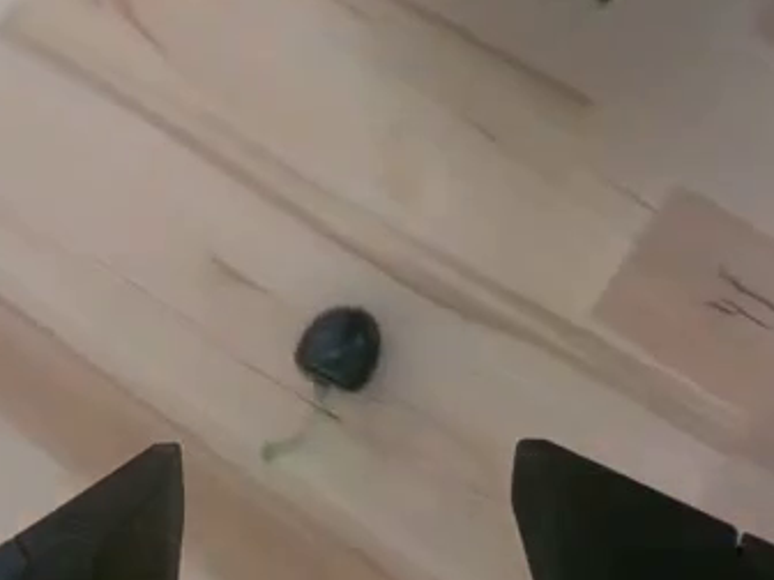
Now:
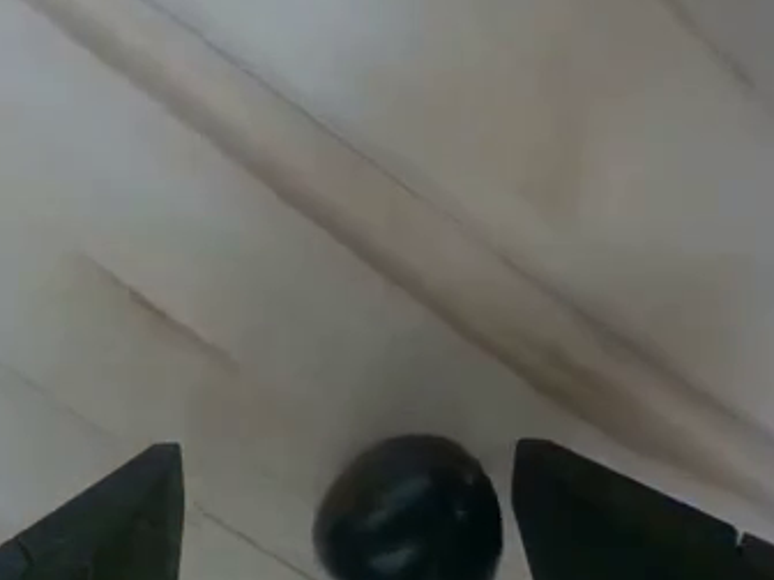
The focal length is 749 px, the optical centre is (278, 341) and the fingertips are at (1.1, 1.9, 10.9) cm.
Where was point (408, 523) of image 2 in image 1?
[335, 342]
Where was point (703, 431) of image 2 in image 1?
[500, 305]
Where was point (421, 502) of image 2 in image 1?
[341, 333]
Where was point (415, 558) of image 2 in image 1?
[339, 356]
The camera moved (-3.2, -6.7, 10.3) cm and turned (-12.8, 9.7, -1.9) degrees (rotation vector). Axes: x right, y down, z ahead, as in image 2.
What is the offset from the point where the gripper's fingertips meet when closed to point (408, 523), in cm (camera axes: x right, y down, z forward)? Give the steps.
In image 1: (335, 342)
Lens distortion: small
Without the rotation = (335, 342) rotated by (12.8, -9.7, 1.9) degrees = (210, 171)
Shift in y = 171 − 523 = -352 px
Pixels from centre = 171 − 341 = -170 px
Depth = (focal length × move down − pixels from centre × move ahead) / shift = (749 × (-6.7) − (-170) × 10.3) / (-352) = (-5018.3 − (-1751)) / (-352) = -3267.3 / (-352) = 9.3 cm
Right of the camera = (x − centre x) × depth / focal length = (408 − 278) × 9.3 / 749 = 1.6 cm
Down from the camera = (y − centre y) × depth / focal length = (523 − 341) × 9.3 / 749 = 2.3 cm
From the fingertips = (right, down, depth) − fingertips = (1.6, 2.3, 9.3) − (1.1, 1.9, 10.9) = (0.5, 0.4, -1.6) cm
Would closing now pinch that exact spot? yes
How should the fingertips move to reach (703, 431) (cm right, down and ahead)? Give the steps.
In image 1: (500, 305)
Lens distortion: small
Without the rotation = (500, 305) rotated by (12.8, -9.7, 1.9) degrees = (376, 142)
Shift in x = 376 − 703 = -327 px
Pixels from centre = 376 − 278 = 98 px
Depth = (focal length × move right − pixels from centre × move ahead) / shift = (749 × (-3.2) − 98 × 10.3) / (-327) = (-2396.8 − 1009.4) / (-327) = -3406.2 / (-327) = 10.4 cm
Right of the camera = (x − centre x) × depth / focal length = (703 − 278) × 10.4 / 749 = 5.9 cm
Down from the camera = (y − centre y) × depth / focal length = (431 − 341) × 10.4 / 749 = 1.2 cm
From the fingertips = (right, down, depth) − fingertips = (5.9, 1.2, 10.4) − (1.1, 1.9, 10.9) = (4.8, -0.7, -0.5) cm
Would closing now pinch that exact spot? maybe
